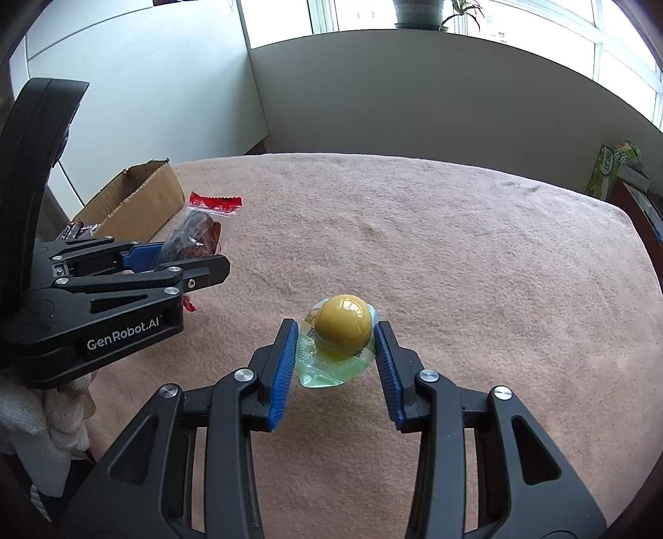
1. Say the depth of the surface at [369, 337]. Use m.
About 0.108 m
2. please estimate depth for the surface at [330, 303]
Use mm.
About 111 mm
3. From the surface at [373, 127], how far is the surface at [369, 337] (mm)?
About 691 mm
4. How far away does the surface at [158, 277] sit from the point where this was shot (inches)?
About 3.9 in
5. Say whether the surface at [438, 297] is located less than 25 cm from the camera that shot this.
Yep
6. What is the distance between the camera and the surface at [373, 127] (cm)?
About 64.9 cm
